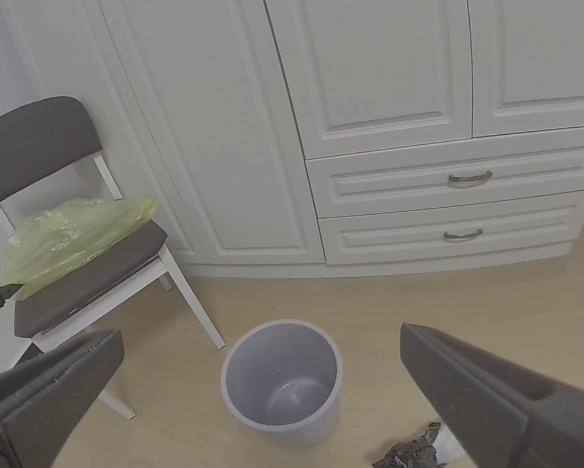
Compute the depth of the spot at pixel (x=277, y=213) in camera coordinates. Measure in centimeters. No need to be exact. 85
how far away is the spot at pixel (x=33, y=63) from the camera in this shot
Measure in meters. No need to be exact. 0.62
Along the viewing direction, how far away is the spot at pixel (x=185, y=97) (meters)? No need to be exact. 0.65
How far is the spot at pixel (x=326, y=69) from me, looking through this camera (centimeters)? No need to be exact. 57
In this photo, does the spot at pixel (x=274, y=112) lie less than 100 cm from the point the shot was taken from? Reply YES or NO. YES
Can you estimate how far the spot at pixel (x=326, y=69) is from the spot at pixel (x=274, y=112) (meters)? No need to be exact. 0.15
